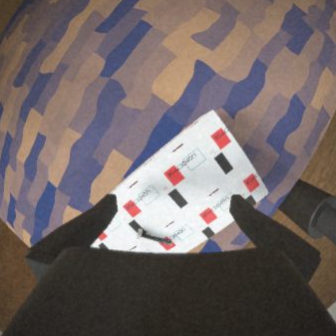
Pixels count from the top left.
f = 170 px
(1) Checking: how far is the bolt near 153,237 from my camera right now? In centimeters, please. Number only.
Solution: 16.8
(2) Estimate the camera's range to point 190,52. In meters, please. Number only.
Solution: 0.194
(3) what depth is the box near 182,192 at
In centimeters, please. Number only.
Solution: 16.3
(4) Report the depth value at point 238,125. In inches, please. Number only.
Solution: 8.4
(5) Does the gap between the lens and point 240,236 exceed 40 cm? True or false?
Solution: False.
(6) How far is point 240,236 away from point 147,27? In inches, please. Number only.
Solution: 13.5
